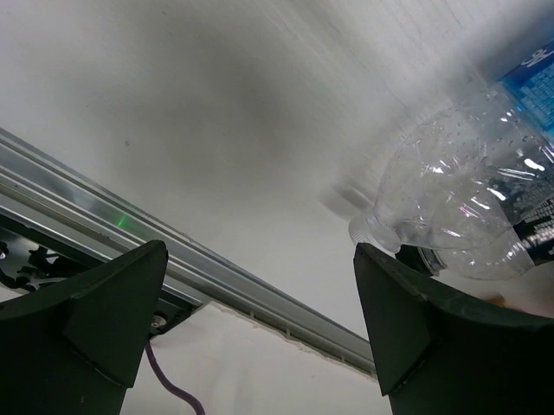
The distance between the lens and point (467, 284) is 29.5 cm.
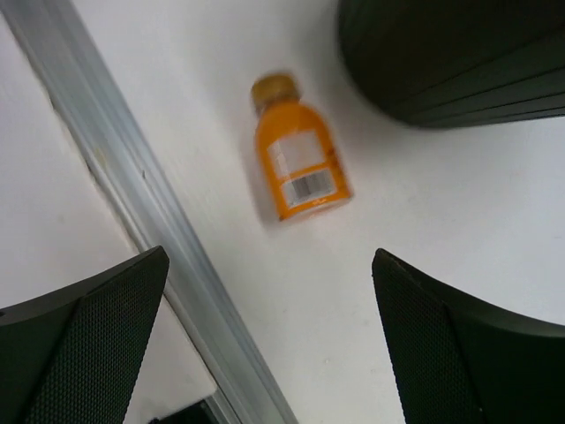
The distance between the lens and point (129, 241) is 32.3 cm.
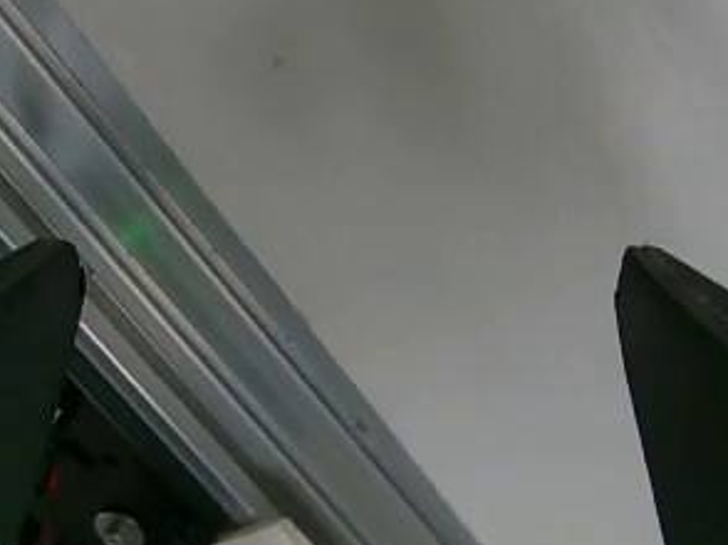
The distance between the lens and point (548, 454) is 31.5 cm.
